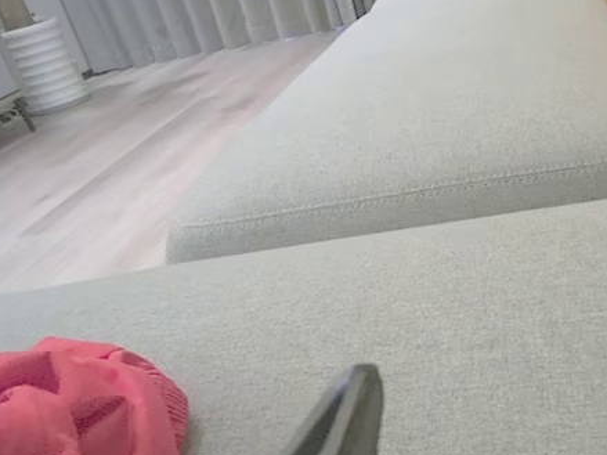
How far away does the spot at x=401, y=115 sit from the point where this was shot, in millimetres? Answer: 771
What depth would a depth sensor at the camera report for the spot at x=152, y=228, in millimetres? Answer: 1838
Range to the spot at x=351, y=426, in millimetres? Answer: 93
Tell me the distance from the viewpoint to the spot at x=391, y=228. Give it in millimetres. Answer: 673
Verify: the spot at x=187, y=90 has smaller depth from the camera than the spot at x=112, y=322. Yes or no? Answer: no
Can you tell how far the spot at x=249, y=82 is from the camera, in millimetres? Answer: 3205
